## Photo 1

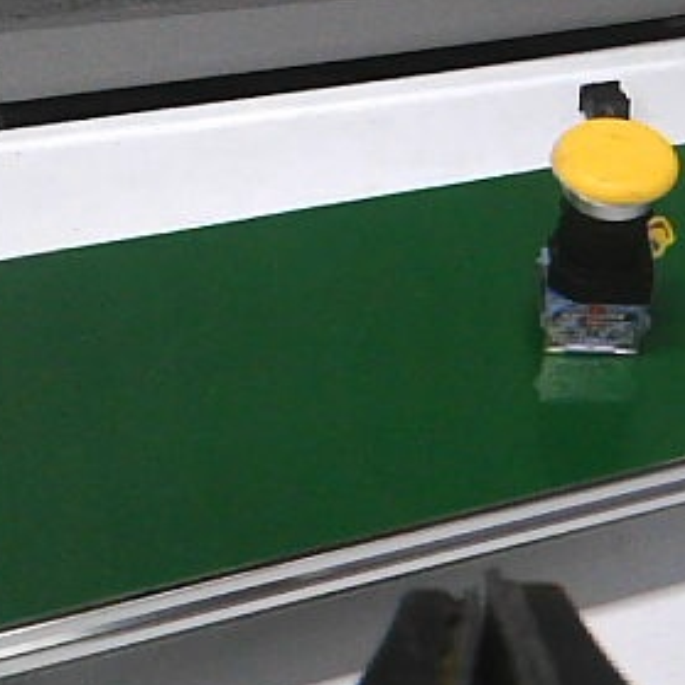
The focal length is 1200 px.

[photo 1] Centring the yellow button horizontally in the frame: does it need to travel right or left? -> left
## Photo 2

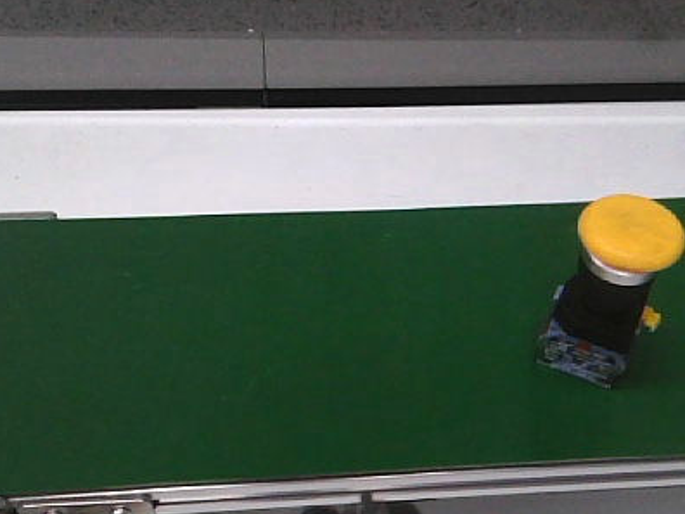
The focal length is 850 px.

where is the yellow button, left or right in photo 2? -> right
